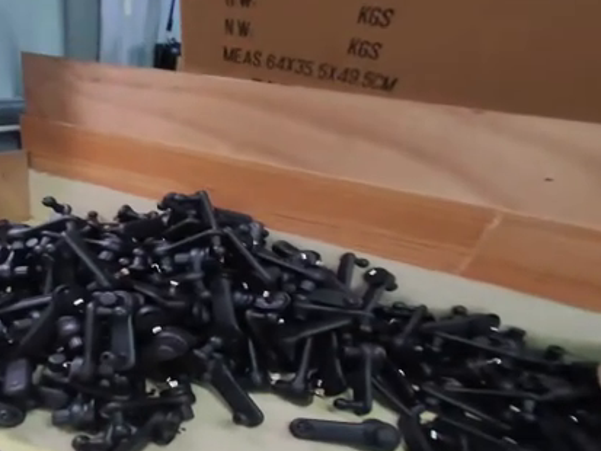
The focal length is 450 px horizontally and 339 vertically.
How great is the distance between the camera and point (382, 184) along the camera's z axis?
0.587 m

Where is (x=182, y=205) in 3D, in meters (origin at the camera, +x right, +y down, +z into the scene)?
(-0.139, -0.030, 0.512)

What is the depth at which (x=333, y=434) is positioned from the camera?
15.42 inches

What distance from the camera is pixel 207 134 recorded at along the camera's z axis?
24.50 inches

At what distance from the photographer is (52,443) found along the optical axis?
310 millimetres

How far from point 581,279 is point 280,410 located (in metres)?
0.400

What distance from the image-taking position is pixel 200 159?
2.090 feet

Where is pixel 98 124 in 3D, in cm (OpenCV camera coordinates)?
(-30.9, -20.3, 66.5)

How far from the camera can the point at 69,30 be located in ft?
2.853

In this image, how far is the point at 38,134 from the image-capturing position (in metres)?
0.700

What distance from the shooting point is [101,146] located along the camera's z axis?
673mm

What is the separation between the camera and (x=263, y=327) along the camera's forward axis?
459mm

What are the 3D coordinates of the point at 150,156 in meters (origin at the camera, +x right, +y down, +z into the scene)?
(-0.225, -0.135, 0.656)

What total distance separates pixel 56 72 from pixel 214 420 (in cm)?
67.8
